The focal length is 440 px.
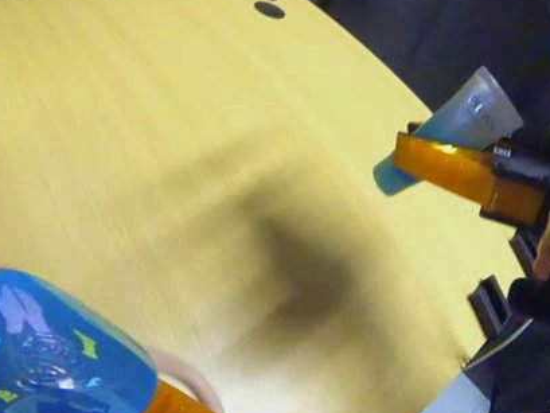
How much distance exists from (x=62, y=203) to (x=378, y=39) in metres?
0.96

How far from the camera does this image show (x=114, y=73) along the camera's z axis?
45.2cm

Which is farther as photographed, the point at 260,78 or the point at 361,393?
the point at 260,78

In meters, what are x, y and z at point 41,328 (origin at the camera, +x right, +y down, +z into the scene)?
(-0.050, 0.033, 0.085)

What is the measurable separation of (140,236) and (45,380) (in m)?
0.29

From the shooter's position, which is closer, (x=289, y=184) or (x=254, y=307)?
(x=254, y=307)

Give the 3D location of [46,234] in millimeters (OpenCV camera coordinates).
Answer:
(-183, 28, 317)

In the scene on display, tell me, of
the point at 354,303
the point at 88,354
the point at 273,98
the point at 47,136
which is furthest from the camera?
the point at 273,98

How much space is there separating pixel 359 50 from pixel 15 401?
0.80 meters

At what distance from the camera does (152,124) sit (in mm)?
435

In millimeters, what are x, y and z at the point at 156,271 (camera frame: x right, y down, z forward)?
(-96, 61, 352)

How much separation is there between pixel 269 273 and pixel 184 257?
0.08 m

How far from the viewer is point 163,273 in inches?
13.93

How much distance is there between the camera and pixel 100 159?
38.1 cm

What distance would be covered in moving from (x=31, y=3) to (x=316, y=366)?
0.59 m

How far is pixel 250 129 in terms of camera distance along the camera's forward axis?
49.7cm

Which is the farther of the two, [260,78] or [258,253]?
[260,78]

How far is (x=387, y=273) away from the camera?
1.570 ft

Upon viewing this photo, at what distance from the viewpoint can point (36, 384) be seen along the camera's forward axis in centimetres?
7.6

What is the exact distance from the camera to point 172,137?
43.8cm

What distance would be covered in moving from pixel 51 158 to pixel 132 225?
10.5 centimetres

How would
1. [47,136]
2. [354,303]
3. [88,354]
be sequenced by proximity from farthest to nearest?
1. [354,303]
2. [47,136]
3. [88,354]

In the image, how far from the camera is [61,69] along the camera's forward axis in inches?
16.46
